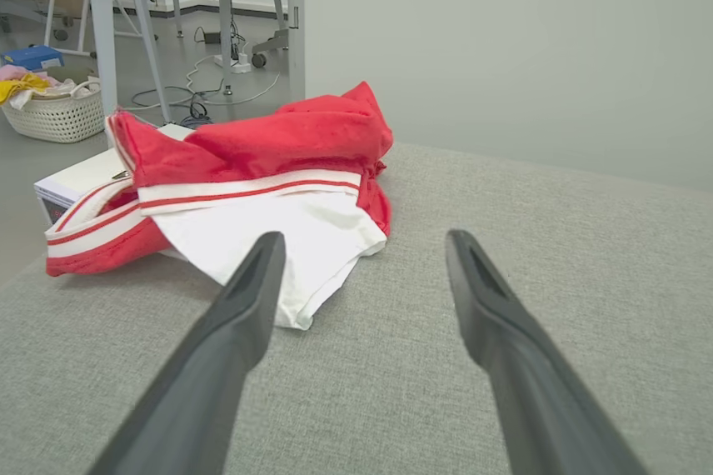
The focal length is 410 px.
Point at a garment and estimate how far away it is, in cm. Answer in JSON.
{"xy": [276, 172], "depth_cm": 29.0}
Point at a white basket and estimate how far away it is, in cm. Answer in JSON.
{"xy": [61, 120], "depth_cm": 114.2}
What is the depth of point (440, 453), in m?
0.19
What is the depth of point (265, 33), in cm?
258.6
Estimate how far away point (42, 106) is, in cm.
111.0
